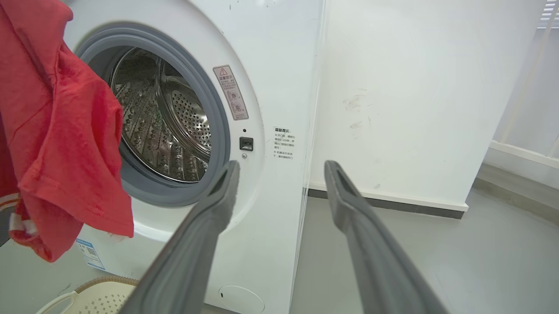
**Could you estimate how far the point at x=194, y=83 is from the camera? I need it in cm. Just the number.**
32.9

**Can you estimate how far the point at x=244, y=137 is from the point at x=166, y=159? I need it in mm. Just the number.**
306

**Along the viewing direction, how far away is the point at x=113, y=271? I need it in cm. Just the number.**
59.0

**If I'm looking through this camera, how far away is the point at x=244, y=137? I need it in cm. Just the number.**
34.9

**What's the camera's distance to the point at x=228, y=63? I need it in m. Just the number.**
0.308

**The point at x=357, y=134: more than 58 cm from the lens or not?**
Yes.

